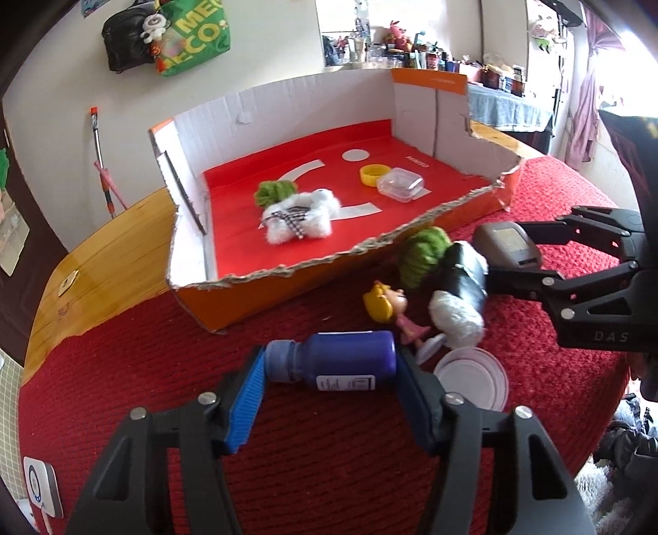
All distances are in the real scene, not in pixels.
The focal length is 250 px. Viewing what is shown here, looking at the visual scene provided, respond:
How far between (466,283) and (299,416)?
10.8 cm

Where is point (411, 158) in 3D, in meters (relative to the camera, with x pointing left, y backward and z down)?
(-0.097, -0.259, -0.149)

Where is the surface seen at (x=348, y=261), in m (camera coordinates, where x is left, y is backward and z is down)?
(-0.010, -0.126, -0.012)

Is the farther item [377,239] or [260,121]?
[260,121]

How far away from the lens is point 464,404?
69 millimetres

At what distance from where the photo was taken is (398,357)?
0.103 meters

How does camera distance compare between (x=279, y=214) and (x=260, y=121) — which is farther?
(x=260, y=121)

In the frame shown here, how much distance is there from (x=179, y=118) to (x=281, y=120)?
119 millimetres

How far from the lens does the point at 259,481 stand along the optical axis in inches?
3.51

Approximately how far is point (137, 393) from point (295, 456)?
4.49 inches

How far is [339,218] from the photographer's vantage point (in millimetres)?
193

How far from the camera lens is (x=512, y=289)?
0.403 ft

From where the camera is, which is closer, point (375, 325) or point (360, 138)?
point (375, 325)

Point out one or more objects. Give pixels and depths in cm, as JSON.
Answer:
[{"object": "dark blue bottle", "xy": [341, 362], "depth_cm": 10.0}]

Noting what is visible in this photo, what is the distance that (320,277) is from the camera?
0.442 ft

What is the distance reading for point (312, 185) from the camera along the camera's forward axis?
0.239 meters

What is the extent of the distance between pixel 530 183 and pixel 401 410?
1.008 ft

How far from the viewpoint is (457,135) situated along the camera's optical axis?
0.209 meters
